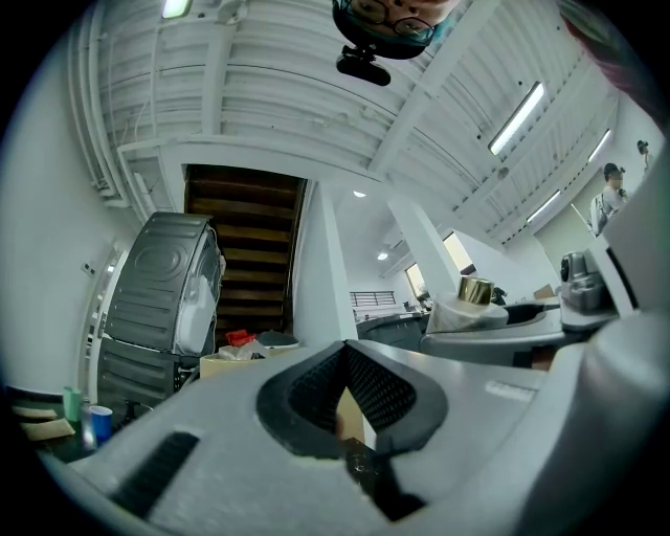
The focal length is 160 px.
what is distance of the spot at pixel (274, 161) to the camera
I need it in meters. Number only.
1.21
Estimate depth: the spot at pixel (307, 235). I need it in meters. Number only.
1.74
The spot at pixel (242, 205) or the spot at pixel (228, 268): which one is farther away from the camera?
spot at pixel (228, 268)
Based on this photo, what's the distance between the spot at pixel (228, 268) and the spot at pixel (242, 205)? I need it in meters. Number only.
0.81
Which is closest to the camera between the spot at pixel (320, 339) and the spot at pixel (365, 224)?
spot at pixel (320, 339)
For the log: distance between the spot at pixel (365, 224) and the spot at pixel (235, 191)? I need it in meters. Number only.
4.41
